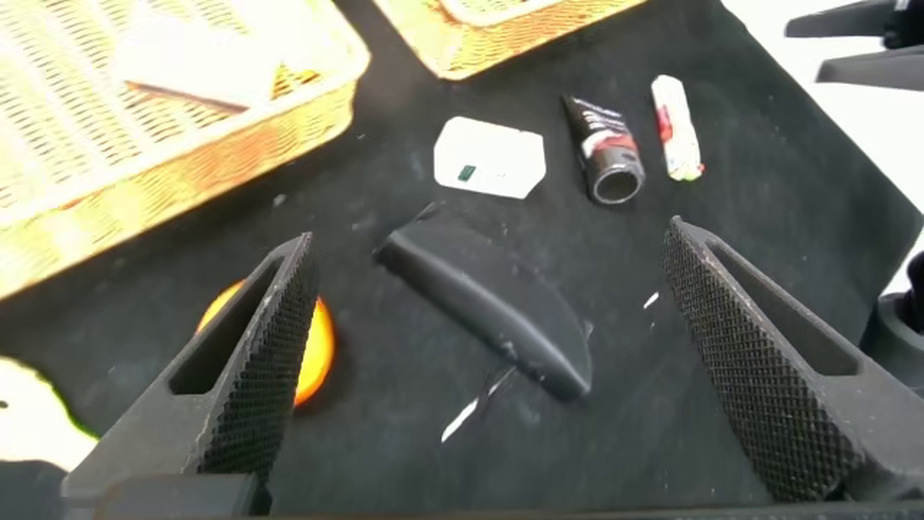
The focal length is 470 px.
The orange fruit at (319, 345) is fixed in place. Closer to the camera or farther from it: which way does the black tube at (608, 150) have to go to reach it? Closer.
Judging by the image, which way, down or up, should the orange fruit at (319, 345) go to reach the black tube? Up.
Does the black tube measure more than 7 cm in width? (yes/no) No.
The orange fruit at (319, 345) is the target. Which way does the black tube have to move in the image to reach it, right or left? Left.
